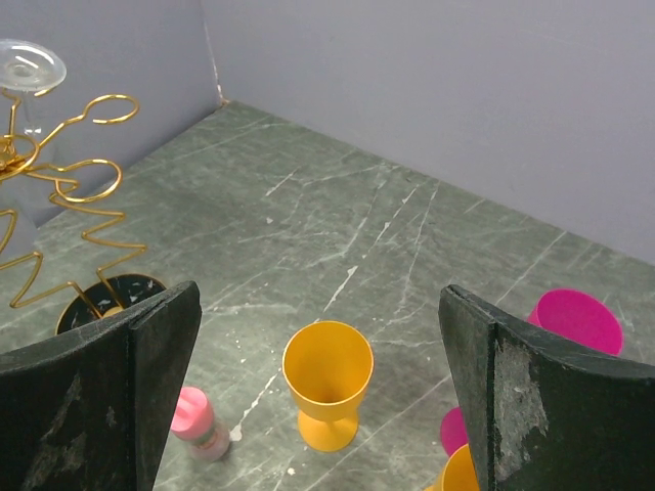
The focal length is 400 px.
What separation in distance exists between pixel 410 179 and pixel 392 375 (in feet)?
1.326

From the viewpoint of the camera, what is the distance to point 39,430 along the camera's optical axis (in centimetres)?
6.5

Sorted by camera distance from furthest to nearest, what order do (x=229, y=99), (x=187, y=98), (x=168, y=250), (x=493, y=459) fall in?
1. (x=229, y=99)
2. (x=187, y=98)
3. (x=168, y=250)
4. (x=493, y=459)

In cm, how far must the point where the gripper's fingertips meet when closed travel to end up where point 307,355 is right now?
28.4

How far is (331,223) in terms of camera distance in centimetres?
71.0

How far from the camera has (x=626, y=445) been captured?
6.1 cm

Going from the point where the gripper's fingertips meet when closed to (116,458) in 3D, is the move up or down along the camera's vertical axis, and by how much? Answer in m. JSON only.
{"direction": "down", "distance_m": 0.032}

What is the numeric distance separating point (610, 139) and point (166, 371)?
0.669 metres

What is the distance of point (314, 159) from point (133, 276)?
409 mm

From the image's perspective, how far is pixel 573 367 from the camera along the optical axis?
72 millimetres

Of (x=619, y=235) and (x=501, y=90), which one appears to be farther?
(x=619, y=235)

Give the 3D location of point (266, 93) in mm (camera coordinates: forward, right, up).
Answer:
(900, -154, 334)

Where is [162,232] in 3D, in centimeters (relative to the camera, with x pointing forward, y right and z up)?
(68.7, -29.6, 1.7)

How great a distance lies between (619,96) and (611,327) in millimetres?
328

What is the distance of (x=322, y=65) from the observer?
0.772 meters

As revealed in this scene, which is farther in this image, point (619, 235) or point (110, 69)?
point (110, 69)

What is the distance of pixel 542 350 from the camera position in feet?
0.278

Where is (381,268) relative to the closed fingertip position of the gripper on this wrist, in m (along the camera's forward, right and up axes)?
(0.499, 0.077, -0.025)

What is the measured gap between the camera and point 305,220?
714mm

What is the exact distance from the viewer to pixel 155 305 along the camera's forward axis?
11.3cm

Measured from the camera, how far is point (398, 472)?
1.504 feet

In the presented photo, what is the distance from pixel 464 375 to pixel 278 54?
818 millimetres

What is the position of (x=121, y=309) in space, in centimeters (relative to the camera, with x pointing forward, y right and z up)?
(56.5, -30.2, -9.4)

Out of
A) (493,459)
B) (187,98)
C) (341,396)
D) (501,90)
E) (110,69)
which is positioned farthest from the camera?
(187,98)

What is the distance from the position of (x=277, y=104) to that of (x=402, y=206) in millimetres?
386

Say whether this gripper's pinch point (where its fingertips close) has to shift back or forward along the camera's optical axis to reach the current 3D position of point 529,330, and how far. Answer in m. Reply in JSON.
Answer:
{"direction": "back", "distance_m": 0.051}

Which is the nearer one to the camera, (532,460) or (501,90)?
(532,460)
